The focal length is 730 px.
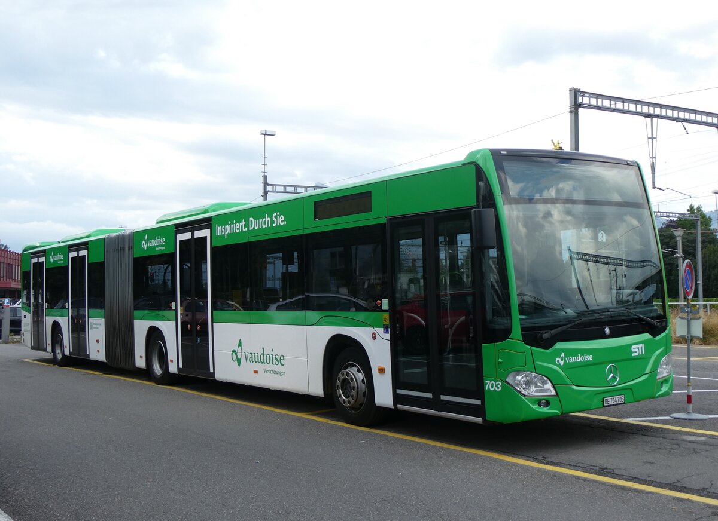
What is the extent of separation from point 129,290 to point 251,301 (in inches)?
199

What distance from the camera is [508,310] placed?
23.1ft

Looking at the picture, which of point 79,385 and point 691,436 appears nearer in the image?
point 691,436

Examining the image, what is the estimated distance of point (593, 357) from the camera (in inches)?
285

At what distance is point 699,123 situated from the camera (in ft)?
79.9

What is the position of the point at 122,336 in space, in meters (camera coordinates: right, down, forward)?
(-5.06, 1.63, 15.58)

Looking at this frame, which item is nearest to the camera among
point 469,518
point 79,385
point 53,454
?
point 469,518

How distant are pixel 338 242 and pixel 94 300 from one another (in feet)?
31.4

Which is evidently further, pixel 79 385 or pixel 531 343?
pixel 79 385

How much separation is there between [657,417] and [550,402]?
8.63 ft

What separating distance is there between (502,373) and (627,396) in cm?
147

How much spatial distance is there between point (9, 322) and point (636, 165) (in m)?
32.4

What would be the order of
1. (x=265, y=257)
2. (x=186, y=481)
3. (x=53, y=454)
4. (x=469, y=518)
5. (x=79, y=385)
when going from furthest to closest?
(x=79, y=385) → (x=265, y=257) → (x=53, y=454) → (x=186, y=481) → (x=469, y=518)

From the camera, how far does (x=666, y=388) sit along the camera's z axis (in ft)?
25.9

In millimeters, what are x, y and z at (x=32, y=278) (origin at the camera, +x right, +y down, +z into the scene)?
(-9150, 494, 20406)

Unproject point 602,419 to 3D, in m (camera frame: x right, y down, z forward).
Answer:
(2.96, 1.94, 8.88)

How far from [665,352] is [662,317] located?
0.39 meters

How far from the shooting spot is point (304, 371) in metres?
9.97

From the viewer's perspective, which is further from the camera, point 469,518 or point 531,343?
point 531,343

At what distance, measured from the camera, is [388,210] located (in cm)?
852

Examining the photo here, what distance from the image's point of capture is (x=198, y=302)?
41.3ft

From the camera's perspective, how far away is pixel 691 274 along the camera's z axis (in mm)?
9453

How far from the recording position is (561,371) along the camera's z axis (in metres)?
7.08
